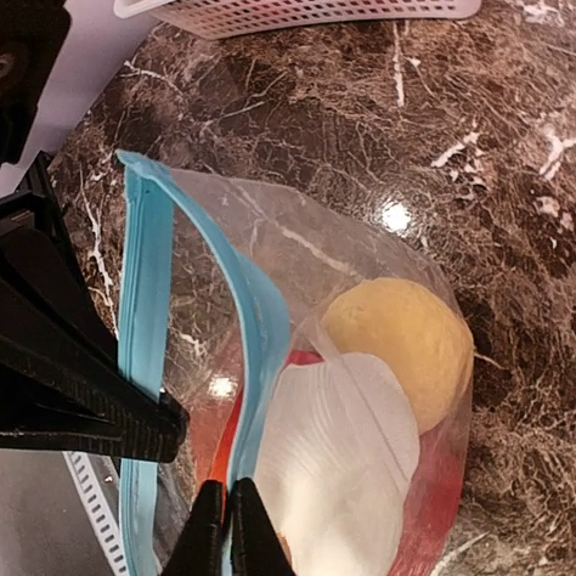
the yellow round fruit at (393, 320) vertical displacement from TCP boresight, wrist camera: 0.1 inches up.
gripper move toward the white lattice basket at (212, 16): 0.6 inches left, then 6.6 inches up, then 13.0 inches forward.
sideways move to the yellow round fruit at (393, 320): 2.7 inches right.
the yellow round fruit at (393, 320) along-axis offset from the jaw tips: 3.2 inches.
